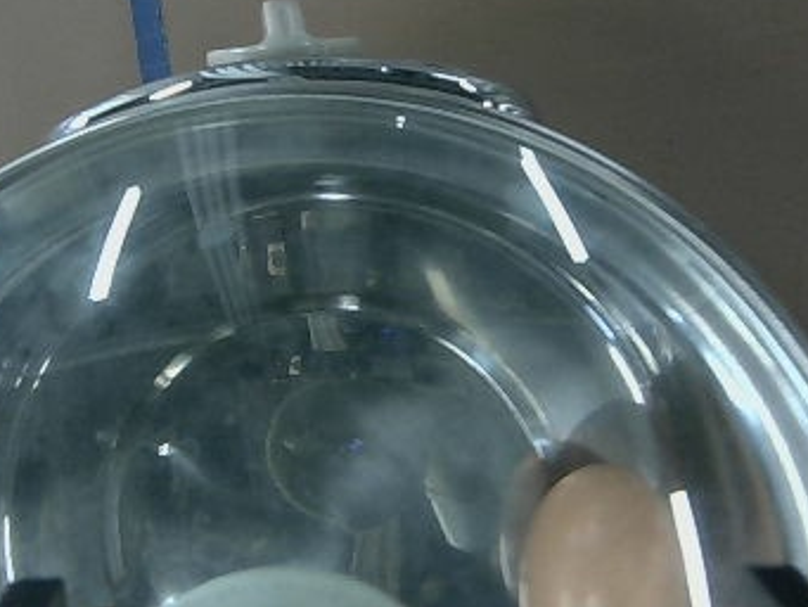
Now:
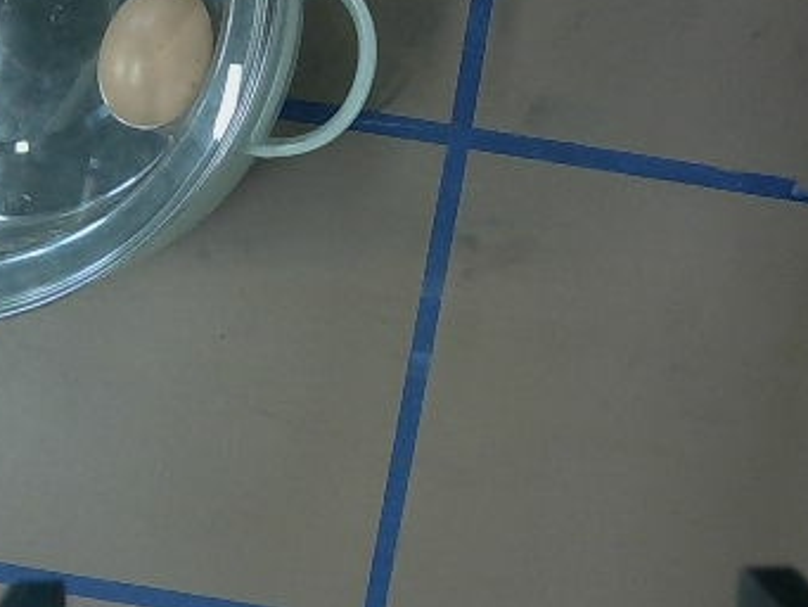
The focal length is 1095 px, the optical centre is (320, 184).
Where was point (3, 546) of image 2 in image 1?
out of view
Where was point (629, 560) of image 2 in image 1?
out of view
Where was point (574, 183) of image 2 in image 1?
out of view
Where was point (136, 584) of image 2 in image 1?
out of view
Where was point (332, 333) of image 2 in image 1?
out of view
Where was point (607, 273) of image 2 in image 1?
out of view
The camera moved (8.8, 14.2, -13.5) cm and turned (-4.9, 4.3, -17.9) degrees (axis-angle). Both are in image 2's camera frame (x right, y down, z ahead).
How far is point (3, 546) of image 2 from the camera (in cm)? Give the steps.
Match in image 1: out of view, so can't triangulate
Depth by eye ≈ 51.7 cm
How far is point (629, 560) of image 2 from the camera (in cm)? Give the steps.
Match in image 1: out of view, so can't triangulate
Depth by eye ≈ 51.1 cm
